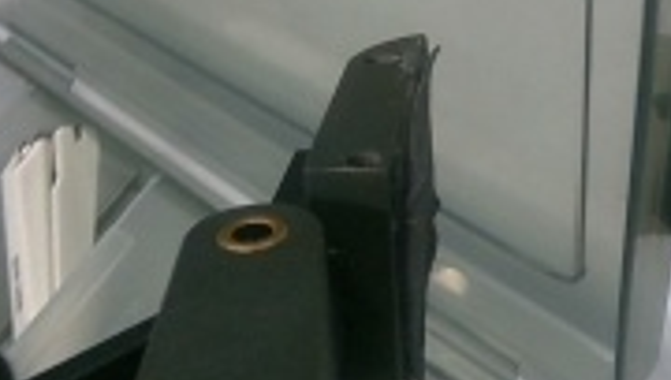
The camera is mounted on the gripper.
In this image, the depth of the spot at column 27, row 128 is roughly 20.2 cm.
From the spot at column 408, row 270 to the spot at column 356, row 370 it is 1.2 cm.
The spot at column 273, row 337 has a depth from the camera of 6.5 cm.
